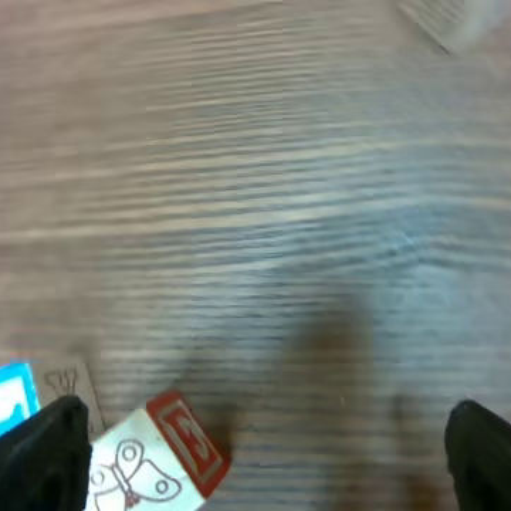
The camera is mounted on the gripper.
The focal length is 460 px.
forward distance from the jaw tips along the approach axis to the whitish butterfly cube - 1.3 centimetres
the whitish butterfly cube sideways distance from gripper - left by 3.1 centimetres
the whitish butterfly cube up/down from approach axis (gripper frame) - down by 2.6 centimetres
